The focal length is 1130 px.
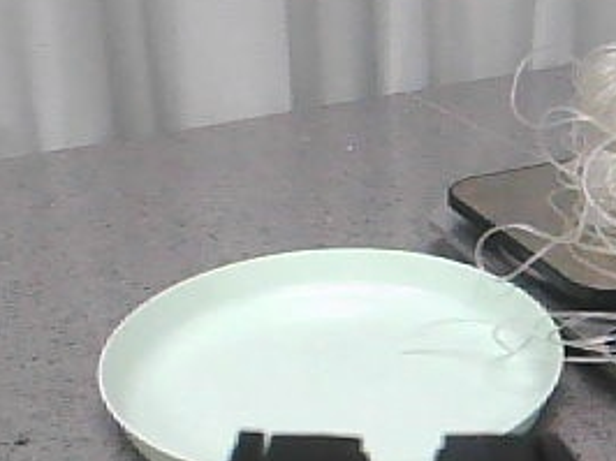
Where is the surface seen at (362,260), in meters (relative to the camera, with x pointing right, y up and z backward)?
(0.026, -0.014, -0.537)

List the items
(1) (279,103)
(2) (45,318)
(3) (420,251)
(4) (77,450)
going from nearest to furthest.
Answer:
(4) (77,450) < (2) (45,318) < (3) (420,251) < (1) (279,103)

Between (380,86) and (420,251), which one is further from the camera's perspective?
(380,86)

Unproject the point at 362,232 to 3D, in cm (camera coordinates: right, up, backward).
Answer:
(3.0, -0.1, -62.1)

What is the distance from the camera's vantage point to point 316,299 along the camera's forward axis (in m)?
0.527

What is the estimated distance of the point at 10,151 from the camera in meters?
0.788

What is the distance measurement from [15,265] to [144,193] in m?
0.113

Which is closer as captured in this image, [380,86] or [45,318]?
[45,318]

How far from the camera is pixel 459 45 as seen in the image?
90.3cm

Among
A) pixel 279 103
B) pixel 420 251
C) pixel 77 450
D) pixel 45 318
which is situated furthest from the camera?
pixel 279 103

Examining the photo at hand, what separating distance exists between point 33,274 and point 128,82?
25.3 cm

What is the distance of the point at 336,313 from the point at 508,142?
279mm

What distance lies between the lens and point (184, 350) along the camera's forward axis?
1.624ft

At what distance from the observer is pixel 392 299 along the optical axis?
0.521 m

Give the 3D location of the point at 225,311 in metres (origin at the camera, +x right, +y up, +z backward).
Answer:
(-0.037, -0.037, -0.519)

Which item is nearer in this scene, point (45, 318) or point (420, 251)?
point (45, 318)

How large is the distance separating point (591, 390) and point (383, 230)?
0.198 meters

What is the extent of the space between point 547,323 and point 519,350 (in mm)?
17

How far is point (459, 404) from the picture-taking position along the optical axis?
44.0cm

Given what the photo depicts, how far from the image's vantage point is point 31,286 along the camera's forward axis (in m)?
0.583

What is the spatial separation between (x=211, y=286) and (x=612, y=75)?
20.7 cm

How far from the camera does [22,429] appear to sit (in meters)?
0.455

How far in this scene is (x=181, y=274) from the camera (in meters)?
0.584
